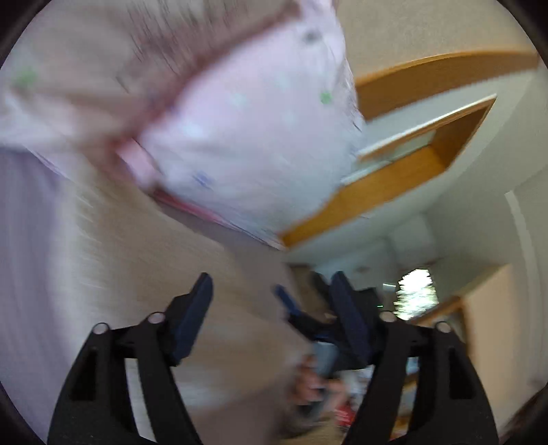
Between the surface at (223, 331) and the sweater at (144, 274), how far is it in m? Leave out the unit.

0.145

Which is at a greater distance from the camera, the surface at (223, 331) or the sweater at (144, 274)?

surface at (223, 331)

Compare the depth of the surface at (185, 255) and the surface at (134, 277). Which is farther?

surface at (185, 255)

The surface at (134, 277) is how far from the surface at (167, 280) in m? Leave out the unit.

0.047

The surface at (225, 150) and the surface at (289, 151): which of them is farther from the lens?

surface at (289, 151)

